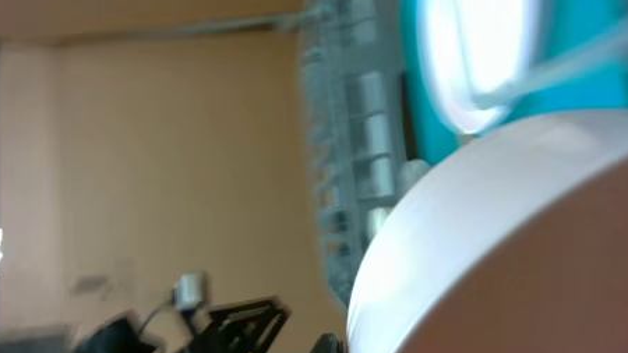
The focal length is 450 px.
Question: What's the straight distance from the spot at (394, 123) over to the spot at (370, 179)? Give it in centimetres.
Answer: 7.3

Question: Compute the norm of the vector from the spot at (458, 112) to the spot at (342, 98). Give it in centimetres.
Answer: 17.9

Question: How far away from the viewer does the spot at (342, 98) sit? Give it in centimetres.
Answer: 54.8

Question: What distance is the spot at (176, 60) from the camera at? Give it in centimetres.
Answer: 113.9

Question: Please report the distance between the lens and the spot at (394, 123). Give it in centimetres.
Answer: 54.5

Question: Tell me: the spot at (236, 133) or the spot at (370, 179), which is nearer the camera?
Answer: spot at (370, 179)

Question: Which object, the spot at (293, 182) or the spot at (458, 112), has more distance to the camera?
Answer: spot at (293, 182)

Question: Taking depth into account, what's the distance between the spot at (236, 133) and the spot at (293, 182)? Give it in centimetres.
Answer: 18.5

